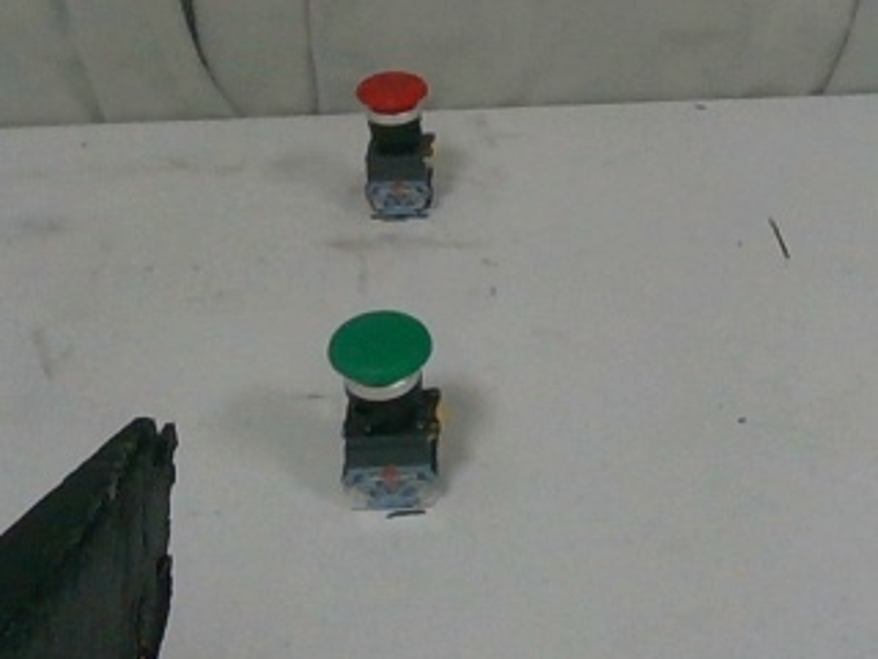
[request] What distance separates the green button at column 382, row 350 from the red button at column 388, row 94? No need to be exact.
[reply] The Euclidean distance from the green button at column 382, row 350 to the red button at column 388, row 94 measures 214 mm.
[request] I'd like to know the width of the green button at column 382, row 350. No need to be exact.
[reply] Side to side, the width of the green button at column 382, row 350 is about 38 mm.
